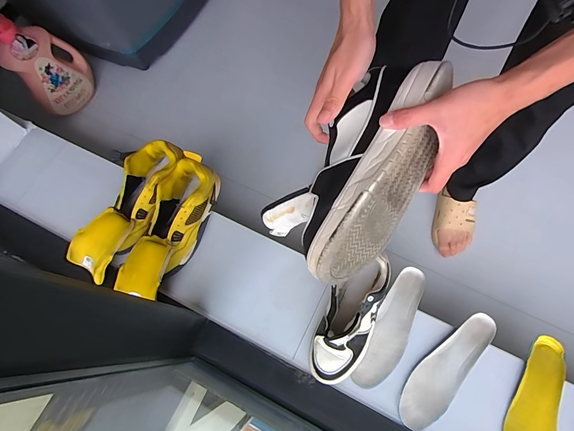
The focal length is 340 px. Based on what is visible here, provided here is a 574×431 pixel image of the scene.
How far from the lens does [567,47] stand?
0.949 ft

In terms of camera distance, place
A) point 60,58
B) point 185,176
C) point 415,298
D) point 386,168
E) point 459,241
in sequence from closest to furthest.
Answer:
1. point 386,168
2. point 415,298
3. point 185,176
4. point 459,241
5. point 60,58

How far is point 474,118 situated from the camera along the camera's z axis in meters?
0.34

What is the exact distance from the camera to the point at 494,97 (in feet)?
1.06

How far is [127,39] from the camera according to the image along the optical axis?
1.06m

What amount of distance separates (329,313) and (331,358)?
8.5 centimetres

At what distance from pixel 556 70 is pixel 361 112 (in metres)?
0.18

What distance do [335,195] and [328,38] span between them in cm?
175.9

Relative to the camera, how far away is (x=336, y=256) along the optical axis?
339 millimetres

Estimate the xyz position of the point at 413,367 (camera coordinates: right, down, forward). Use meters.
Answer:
(0.260, 0.313, 0.694)

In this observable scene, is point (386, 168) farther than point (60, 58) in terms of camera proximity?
No

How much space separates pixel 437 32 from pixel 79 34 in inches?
42.47

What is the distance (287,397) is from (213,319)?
0.727 feet

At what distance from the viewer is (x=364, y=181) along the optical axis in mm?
338

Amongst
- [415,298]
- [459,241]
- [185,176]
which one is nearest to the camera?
[415,298]

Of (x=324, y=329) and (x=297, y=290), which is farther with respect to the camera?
(x=297, y=290)

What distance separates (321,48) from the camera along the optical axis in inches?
71.63

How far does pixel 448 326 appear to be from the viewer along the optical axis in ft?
2.33

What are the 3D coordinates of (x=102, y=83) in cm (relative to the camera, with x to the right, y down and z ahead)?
(-63.3, -45.4, 119.4)

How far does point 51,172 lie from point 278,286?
688 mm

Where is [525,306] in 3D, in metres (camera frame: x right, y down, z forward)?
(0.933, 0.355, 1.300)

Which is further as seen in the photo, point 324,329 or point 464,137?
point 324,329

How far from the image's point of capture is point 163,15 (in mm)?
1170
